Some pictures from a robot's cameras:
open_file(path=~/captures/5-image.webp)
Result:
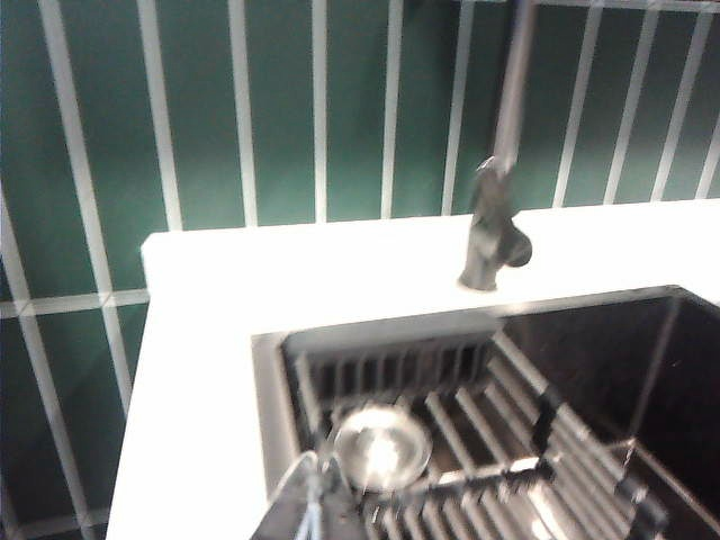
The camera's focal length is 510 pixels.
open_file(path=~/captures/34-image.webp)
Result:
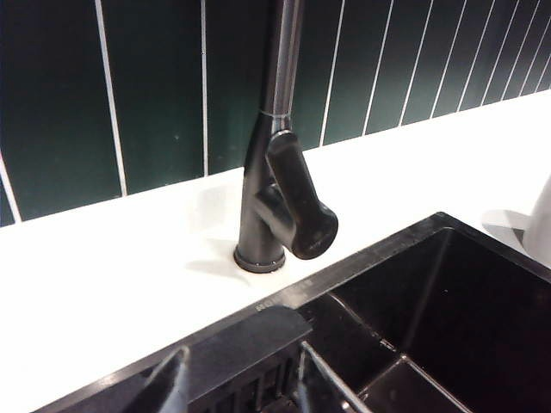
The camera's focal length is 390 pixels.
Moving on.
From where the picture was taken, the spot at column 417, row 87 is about 53.3 cm away.
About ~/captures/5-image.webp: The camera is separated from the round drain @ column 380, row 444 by 42.1 cm.
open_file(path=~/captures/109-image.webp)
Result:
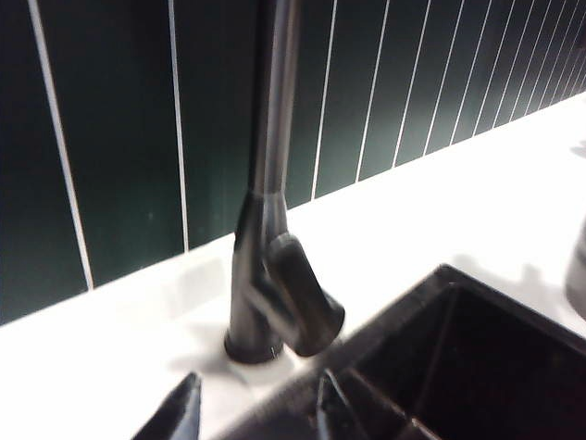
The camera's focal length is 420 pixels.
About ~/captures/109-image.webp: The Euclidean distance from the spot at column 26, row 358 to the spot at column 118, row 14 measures 22.4 cm.
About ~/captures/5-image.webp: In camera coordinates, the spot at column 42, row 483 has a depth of 60.3 cm.
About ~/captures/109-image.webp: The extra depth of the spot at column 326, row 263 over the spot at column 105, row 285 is 14.4 cm.
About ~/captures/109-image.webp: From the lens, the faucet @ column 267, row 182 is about 26.3 cm away.
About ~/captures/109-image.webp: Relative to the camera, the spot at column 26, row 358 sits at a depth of 27.8 cm.
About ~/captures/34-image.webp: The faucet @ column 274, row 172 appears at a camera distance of 23.8 cm.
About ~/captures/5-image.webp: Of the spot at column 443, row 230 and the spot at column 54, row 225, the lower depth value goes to the spot at column 54, row 225.
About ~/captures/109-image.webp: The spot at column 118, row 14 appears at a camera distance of 24.1 cm.
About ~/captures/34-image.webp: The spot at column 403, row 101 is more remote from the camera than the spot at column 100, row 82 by 25.2 cm.
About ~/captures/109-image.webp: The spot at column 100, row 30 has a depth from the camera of 23.8 cm.
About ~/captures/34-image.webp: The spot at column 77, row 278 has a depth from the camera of 32.2 cm.
